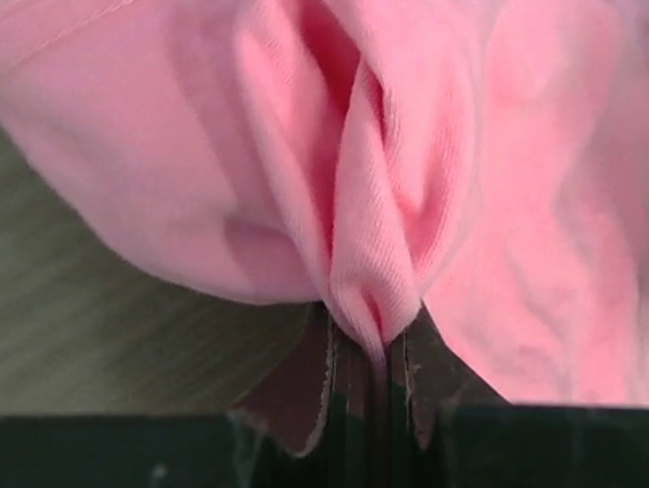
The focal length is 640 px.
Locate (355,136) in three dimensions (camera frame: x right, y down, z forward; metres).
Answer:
(0.006, -0.018, 0.109)

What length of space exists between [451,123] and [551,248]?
0.103m

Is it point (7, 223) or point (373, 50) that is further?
point (7, 223)

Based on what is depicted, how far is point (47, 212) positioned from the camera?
0.197m

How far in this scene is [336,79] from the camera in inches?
4.61

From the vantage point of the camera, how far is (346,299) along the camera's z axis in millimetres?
107

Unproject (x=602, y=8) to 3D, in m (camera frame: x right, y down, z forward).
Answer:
(0.093, -0.079, 0.201)

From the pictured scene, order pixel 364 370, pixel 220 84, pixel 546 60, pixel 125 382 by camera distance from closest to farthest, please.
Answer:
pixel 364 370 → pixel 220 84 → pixel 546 60 → pixel 125 382

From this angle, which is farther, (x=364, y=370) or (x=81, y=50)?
(x=81, y=50)

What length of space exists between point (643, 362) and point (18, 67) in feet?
0.709

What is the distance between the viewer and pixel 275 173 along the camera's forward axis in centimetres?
11.5

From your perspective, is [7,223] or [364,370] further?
[7,223]

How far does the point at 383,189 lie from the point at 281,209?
0.020 metres

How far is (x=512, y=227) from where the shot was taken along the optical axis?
196mm

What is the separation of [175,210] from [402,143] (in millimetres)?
52

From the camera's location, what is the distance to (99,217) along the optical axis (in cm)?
14.0

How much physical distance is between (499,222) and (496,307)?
27 mm

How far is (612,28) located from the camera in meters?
0.203

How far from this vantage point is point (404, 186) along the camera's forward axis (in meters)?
0.112

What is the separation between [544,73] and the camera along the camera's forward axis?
18.8cm

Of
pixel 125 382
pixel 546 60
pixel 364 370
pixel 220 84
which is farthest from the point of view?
pixel 125 382

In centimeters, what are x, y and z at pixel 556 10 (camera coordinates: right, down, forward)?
(7.2, -7.3, 18.9)
